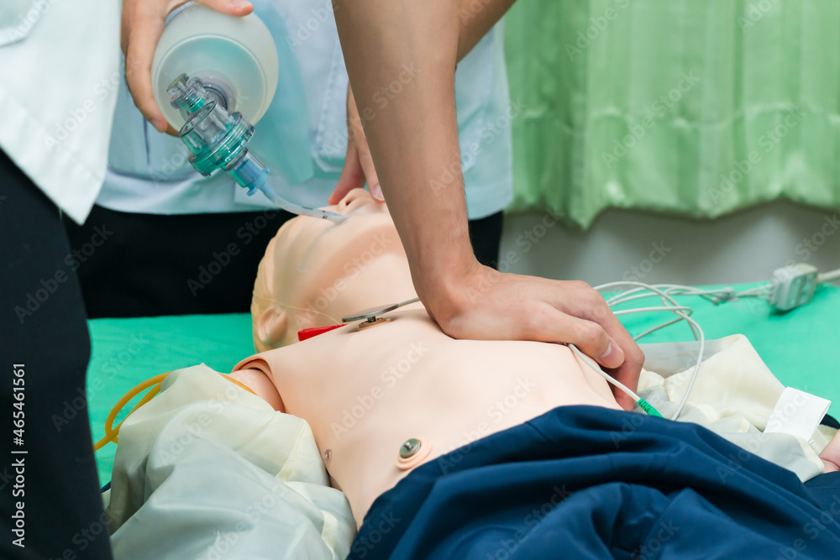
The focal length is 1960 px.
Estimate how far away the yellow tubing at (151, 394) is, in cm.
139.9
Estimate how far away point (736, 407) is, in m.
1.440
